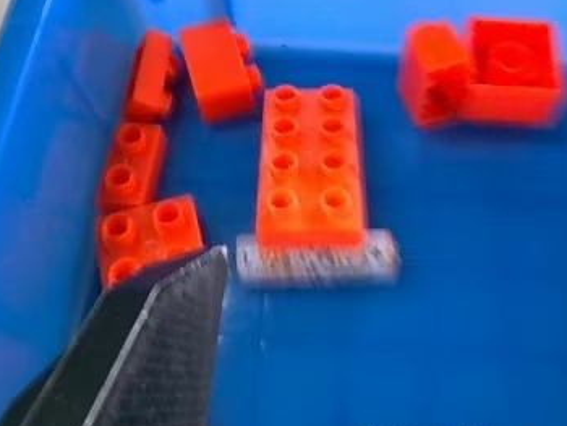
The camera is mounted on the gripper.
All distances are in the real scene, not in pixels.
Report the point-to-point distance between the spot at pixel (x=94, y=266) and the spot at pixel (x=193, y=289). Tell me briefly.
~12.4 cm

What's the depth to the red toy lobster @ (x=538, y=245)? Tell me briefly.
This photo doesn't show any red toy lobster.

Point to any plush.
I can't see the plush here.

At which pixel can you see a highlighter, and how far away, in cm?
I don't see a highlighter.

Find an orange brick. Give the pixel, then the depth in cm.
(x=310, y=164), 19.8 cm

